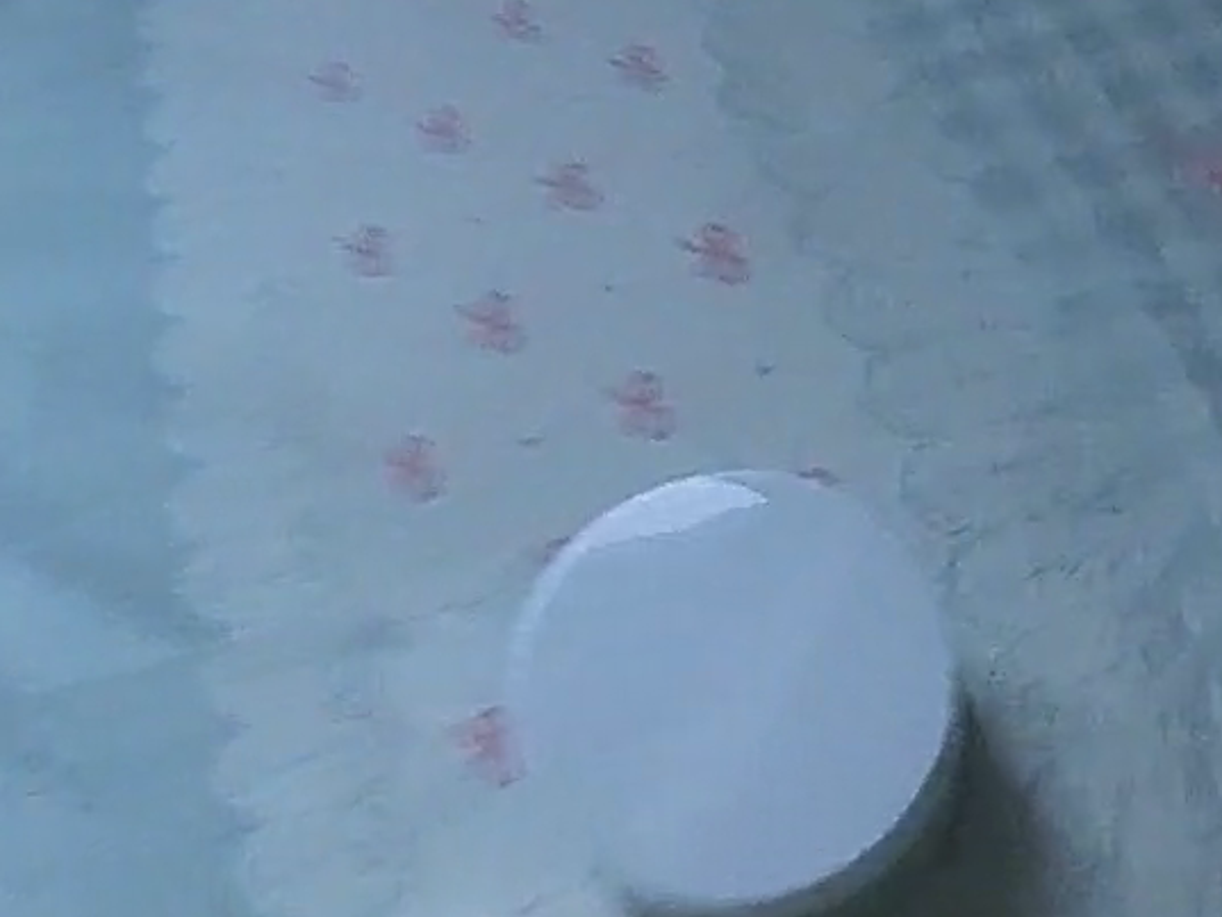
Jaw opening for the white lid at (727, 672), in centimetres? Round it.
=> 6cm
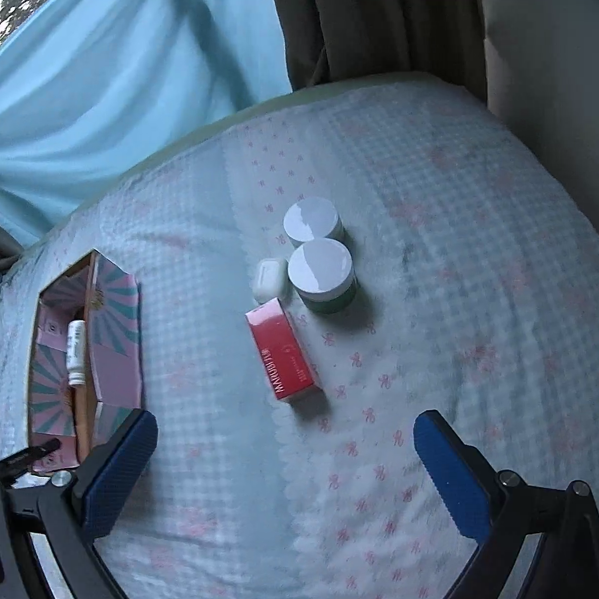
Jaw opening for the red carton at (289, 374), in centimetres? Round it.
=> 4cm
